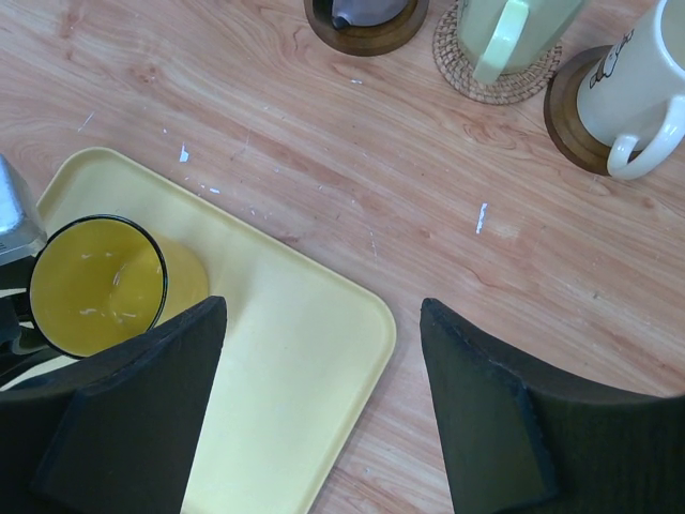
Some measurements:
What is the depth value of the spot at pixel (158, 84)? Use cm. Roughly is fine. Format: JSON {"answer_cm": 36}
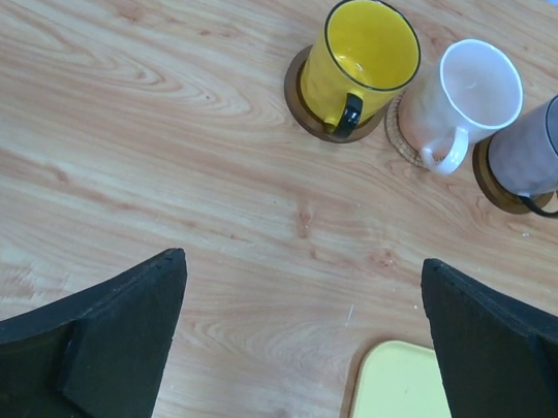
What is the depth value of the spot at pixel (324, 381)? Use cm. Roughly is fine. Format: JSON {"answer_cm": 35}
